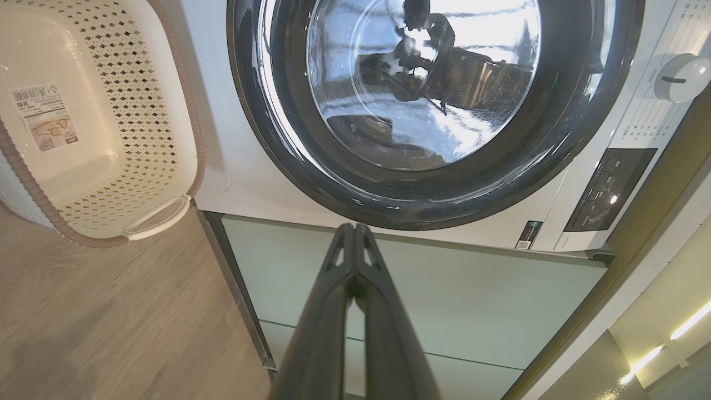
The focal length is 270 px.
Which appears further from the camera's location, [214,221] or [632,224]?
[214,221]

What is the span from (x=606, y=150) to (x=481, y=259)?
0.256m

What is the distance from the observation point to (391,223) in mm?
442

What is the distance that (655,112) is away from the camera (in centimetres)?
32.9

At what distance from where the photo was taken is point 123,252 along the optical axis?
1.500 ft

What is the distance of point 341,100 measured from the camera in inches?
16.09

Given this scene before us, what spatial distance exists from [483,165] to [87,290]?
2.065 feet

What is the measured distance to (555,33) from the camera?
0.977 ft

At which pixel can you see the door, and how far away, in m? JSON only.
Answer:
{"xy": [556, 139], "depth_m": 0.329}

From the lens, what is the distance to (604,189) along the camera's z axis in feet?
1.291

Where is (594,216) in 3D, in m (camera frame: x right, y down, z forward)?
(0.381, 0.036, 0.421)

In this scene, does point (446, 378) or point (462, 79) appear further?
point (446, 378)

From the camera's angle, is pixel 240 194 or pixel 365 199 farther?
pixel 240 194

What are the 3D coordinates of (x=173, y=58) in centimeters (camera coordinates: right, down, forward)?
(-25.3, -18.9, 36.7)

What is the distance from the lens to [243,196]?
0.542 metres

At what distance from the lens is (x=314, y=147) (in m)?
0.411

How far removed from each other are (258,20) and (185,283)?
57.5 centimetres

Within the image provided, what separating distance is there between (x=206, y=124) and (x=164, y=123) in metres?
0.066
